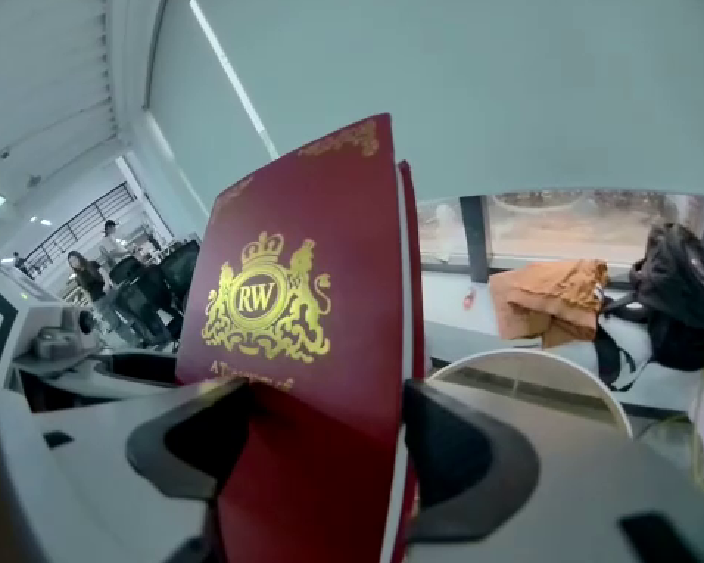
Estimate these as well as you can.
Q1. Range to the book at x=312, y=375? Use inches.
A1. I'd estimate 4.0 inches.

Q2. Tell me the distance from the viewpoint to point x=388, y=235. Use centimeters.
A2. Estimated at 10.6 centimeters.

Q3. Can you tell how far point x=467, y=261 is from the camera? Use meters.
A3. It's 0.939 meters away.

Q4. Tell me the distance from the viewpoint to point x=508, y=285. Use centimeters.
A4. Approximately 73.5 centimeters.

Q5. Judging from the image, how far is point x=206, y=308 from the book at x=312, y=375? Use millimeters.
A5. Somewhere around 84 millimeters.

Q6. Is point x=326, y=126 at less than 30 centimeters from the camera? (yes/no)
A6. No

